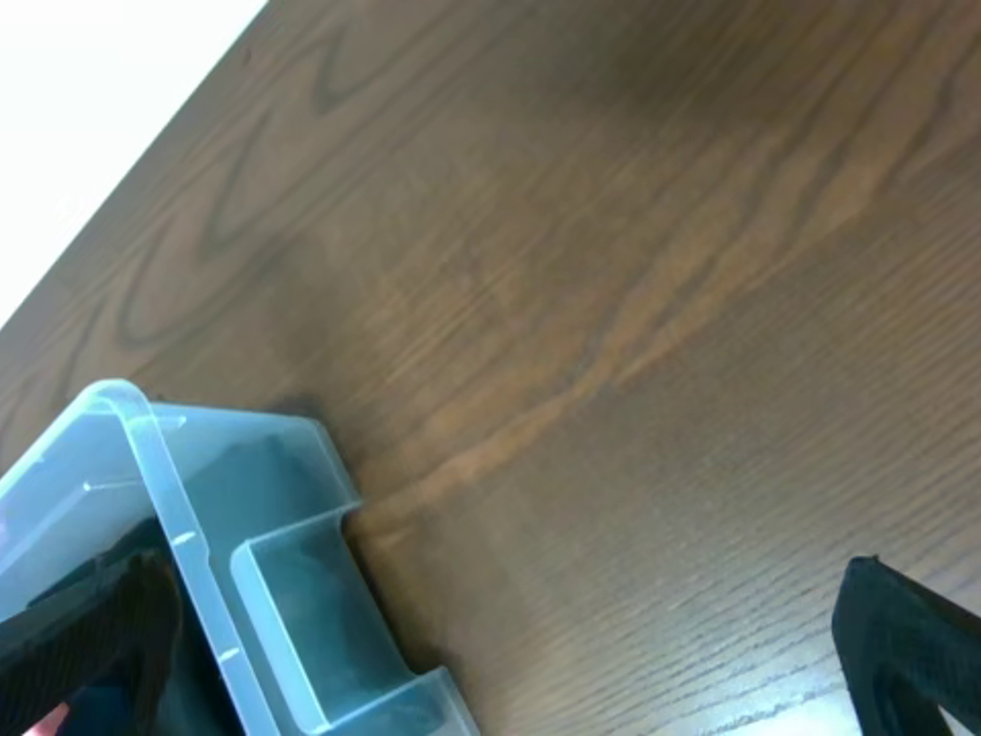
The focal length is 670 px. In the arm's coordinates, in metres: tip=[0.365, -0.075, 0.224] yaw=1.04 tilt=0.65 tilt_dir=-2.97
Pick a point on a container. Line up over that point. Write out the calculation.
Container: at (238, 479)
Where the gripper would land: (733, 464)
Gap right in the picture ≈ -0.223 m
Gap up in the picture ≈ -0.010 m
Picture right, in the arm's axes = (cos(yaw), sin(yaw)) = (cos(1.04), sin(1.04)) = (0.506, 0.862)
Picture up, in the arm's axes = (-sin(yaw), cos(yaw)) = (-0.862, 0.506)
Move = gap right × picture right + gap up × picture up = -0.223 × (0.506, 0.862) + (-0.010) × (-0.862, 0.506) = (-0.104, -0.197) m
Goal = tip + move = (0.365, -0.075) + (-0.104, -0.197) = (0.261, -0.272) m
Length of the move = √((-0.104)² + (-0.197)²) = 0.223 m
Lined up before moving (within 0.02 m)? 0.223 ≥ 0.02, so no
